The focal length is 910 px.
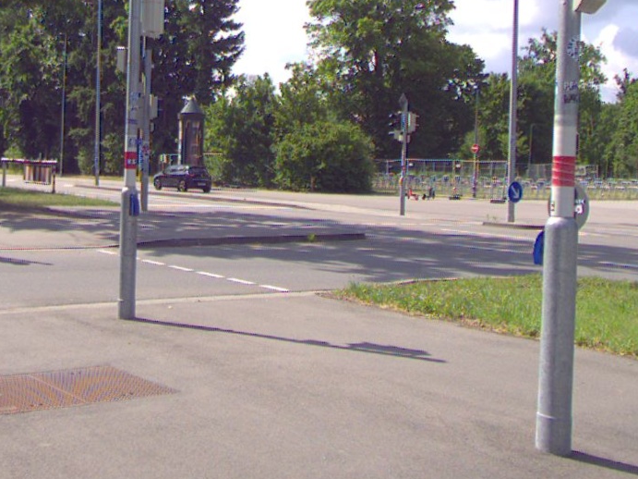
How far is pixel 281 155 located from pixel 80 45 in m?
27.5

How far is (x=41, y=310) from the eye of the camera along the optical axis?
317 inches

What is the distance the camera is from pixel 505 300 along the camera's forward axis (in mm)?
9418

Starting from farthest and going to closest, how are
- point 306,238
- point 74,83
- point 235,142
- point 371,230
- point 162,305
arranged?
point 74,83 > point 235,142 > point 371,230 > point 306,238 > point 162,305

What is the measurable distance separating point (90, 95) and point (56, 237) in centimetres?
6205

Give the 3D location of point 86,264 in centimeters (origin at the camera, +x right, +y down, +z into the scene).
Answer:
(-298, 32, 1147)

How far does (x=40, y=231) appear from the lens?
1476 cm

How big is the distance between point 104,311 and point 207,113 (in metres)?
52.6

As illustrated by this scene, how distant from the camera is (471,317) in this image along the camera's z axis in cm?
918

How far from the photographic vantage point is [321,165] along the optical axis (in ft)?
176

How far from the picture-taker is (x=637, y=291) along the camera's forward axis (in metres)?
10.4

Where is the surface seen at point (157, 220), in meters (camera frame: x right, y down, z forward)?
(-3.14, -0.33, 17.66)

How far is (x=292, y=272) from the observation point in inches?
465

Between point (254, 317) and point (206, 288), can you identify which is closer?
point (254, 317)

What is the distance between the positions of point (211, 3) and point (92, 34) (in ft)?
50.2

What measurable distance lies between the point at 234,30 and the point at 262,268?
186ft

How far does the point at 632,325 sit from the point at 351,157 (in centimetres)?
4585

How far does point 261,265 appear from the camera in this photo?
12.3m

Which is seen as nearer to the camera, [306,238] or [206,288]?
[206,288]

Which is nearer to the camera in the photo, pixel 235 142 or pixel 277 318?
pixel 277 318

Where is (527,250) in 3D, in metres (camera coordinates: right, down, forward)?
(1.08, 0.05, 5.23)

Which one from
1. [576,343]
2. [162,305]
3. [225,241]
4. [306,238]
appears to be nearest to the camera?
[576,343]

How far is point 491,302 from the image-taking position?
961 centimetres
